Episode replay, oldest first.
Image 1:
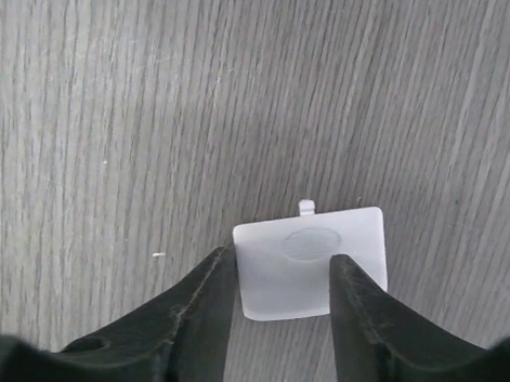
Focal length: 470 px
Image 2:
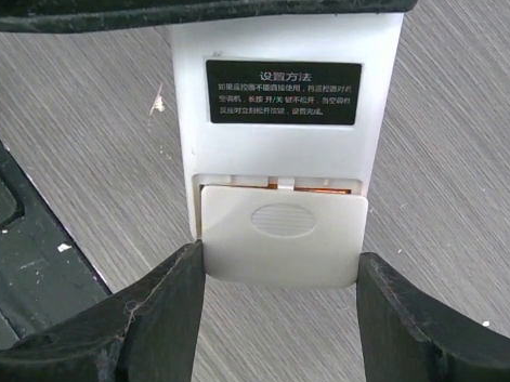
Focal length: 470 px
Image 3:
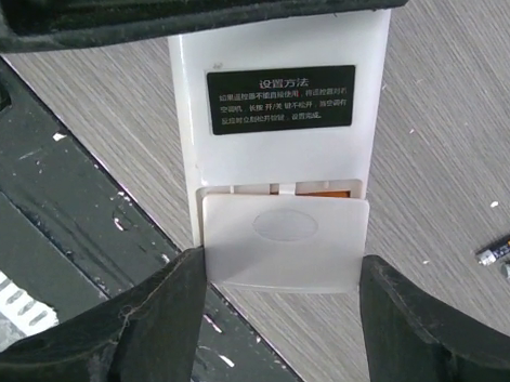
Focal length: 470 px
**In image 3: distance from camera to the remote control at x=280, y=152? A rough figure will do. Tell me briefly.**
Depth: 13 cm.

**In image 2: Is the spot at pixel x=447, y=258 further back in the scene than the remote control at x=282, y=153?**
Yes.

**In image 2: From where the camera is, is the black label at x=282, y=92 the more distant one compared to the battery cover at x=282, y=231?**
No.

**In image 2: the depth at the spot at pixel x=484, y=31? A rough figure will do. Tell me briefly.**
35 cm.

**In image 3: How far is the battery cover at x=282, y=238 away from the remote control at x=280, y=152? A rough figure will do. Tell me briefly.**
Looks like 3 cm.

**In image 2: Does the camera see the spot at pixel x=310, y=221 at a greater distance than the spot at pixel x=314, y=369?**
No.

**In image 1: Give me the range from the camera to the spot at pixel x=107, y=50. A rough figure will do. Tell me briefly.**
I'd estimate 13 cm.

